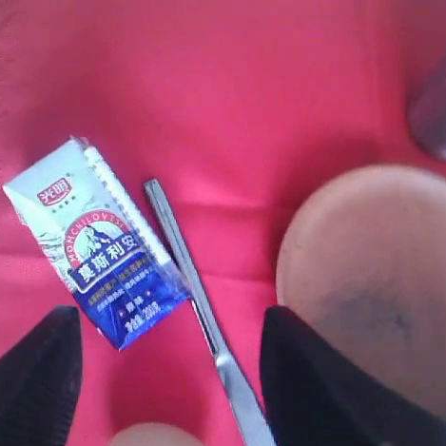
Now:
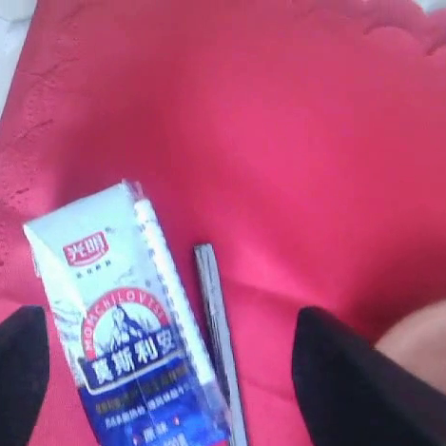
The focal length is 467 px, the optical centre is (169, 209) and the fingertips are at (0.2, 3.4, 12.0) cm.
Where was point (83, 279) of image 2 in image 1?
[57, 213]
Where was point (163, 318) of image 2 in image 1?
[123, 227]
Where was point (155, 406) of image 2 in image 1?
[130, 286]
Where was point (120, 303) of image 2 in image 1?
[89, 224]
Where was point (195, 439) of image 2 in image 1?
[164, 302]
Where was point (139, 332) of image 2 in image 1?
[107, 240]
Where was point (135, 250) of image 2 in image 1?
[92, 184]
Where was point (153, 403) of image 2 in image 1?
[128, 284]
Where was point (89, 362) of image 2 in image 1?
[76, 270]
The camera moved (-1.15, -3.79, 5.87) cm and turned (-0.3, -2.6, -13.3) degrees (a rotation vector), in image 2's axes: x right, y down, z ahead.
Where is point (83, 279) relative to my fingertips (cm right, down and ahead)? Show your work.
In image 1: (57, 213)
Lens distortion: small
With the camera's turn undone = (57, 213) rotated by (0.3, 2.6, 13.3) degrees = (81, 187)
Disparity in y = 187 - 279 = -92 px
Pixels from centre = 187 - 209 = -22 px
Depth = (focal length * move down - pixels from centre * move ahead) / disparity = (467 * (-3.79) - (-22) * 5.87) / (-92) = (-1769.93 - (-129.14)) / (-92) = -1640.79 / (-92) = 17.8 cm
Right of the camera = (x - centre x) * depth / focal length = (83 - 169) * 17.8 / 467 = -3.3 cm
Down from the camera = (y - centre y) * depth / focal length = (279 - 209) * 17.8 / 467 = 2.7 cm
Offset = (right, down, depth) - fingertips = (-3.3, 2.7, 17.8) - (0.2, 3.4, 12.0) = (-3.5, -0.7, 5.8) cm
Between the fingers? no
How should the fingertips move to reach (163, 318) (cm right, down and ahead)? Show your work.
In image 1: (123, 227)
Lens distortion: small
With the camera's turn undone = (123, 227) rotated by (0.3, 2.6, 13.3) degrees = (142, 216)
Disparity in y = 216 - 318 = -102 px
Pixels from centre = 216 - 209 = 7 px
Depth = (focal length * move down - pixels from centre * move ahead) / disparity = (467 * (-3.79) - 7 * 5.87) / (-102) = (-1769.93 - 41.09) / (-102) = -1811.02 / (-102) = 17.8 cm
Right of the camera = (x - centre x) * depth / focal length = (163 - 169) * 17.8 / 467 = -0.2 cm
Down from the camera = (y - centre y) * depth / focal length = (318 - 209) * 17.8 / 467 = 4.2 cm
Offset = (right, down, depth) - fingertips = (-0.2, 4.2, 17.8) - (0.2, 3.4, 12.0) = (-0.4, 0.8, 5.8) cm
Between the fingers? no
